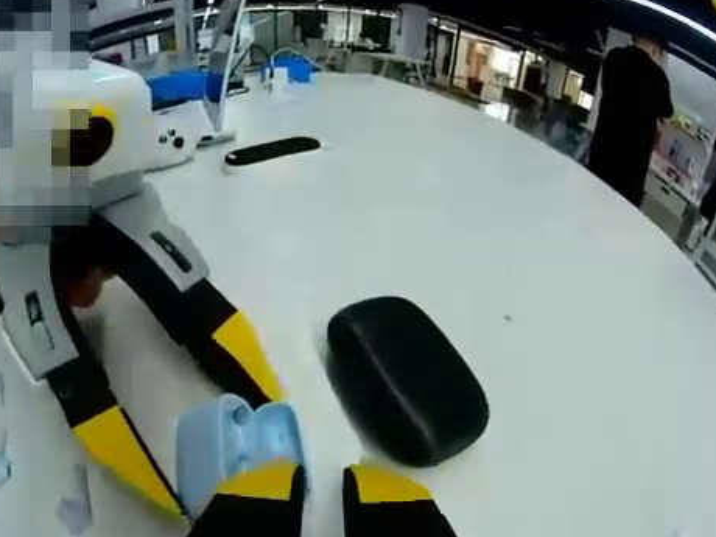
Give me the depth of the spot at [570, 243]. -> 30.2 centimeters
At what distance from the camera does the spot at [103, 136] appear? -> 8.0 centimeters
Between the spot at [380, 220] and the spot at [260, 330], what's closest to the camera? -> the spot at [260, 330]
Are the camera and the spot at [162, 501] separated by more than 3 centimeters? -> yep
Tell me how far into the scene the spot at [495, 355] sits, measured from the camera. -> 17.9 centimeters
